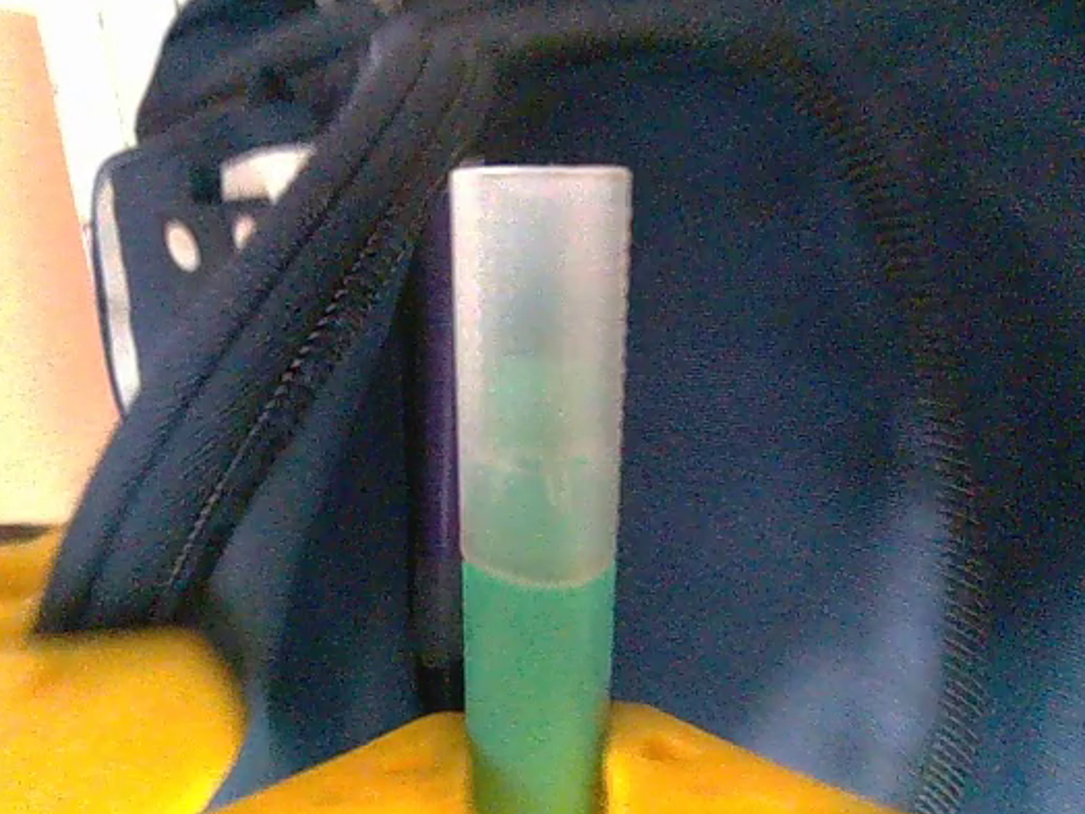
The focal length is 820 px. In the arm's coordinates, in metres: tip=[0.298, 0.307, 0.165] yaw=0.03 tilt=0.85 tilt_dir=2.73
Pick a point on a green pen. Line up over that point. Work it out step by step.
Green pen: pixel (535, 655)
Going straight down, the gripper lands at: (535, 758)
Gap right in the picture ≈ 0.006 m
Gap up in the picture ≈ 0.016 m
Picture right, in the arm's axes = (cos(yaw), sin(yaw)) = (cos(0.03), sin(0.03)) = (1.000, 0.030)
Picture up, in the arm's axes = (-sin(yaw), cos(yaw)) = (-0.030, 1.000)
Move = gap right · picture right + gap up · picture up = 0.006 · (1.000, 0.030) + 0.016 · (-0.030, 1.000) = (0.006, 0.016) m
Target = tip + move = (0.298, 0.307) + (0.006, 0.016) = (0.304, 0.323) m
Length of the move = √(0.006² + 0.016²) = 0.017 m
Lined up before the move (within 0.02 m)? 0.017 < 0.02, so yes
